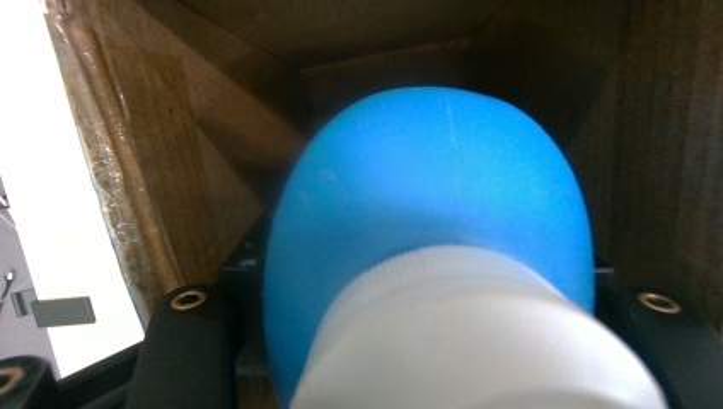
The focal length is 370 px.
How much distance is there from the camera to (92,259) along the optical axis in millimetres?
263

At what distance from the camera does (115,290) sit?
10.54 inches

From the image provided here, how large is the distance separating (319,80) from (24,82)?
199mm

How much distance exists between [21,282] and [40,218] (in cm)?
5.4

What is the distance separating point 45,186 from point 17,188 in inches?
0.81

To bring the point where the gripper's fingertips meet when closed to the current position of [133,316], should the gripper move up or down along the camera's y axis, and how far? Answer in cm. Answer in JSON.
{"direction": "down", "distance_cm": 7.5}

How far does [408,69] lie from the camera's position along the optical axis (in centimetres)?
20.0

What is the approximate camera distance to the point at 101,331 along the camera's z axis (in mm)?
276

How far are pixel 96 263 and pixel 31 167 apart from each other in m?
0.077

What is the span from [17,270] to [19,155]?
86mm

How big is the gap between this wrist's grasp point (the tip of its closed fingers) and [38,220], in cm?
27.9

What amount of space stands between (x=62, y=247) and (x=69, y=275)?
0.83 inches

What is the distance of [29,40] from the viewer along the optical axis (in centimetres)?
23.1

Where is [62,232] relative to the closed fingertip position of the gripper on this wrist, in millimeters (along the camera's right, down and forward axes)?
(-222, 12, 147)

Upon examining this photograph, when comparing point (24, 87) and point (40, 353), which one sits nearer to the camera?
point (24, 87)

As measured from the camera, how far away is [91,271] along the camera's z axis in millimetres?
265

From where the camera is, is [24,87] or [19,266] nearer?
[24,87]

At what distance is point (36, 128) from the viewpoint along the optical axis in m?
0.244

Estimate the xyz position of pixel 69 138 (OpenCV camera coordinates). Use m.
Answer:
(-0.194, -0.044, 0.244)

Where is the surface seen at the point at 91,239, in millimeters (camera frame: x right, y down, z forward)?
(-191, 24, 259)

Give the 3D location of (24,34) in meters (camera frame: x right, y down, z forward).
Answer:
(-0.211, -0.107, 0.231)

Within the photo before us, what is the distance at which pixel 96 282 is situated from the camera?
267mm

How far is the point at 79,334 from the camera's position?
278 millimetres
